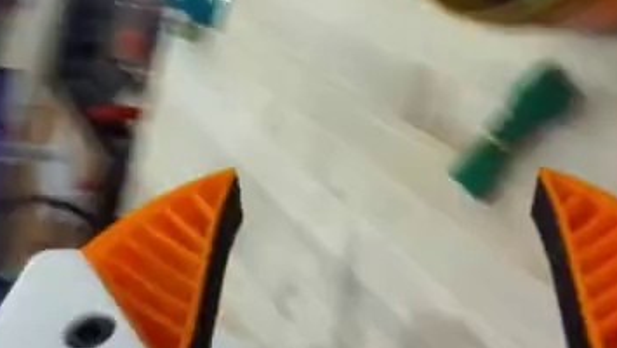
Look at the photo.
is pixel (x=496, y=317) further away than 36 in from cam no
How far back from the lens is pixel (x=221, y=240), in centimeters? roughly 15.7 cm
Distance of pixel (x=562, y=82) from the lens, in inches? roughly 14.6 in
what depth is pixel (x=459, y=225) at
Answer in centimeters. roughly 44.6 cm
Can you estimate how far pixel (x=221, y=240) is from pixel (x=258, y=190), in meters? roughly 0.513 m
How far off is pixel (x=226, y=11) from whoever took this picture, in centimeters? roughly 75.6 cm
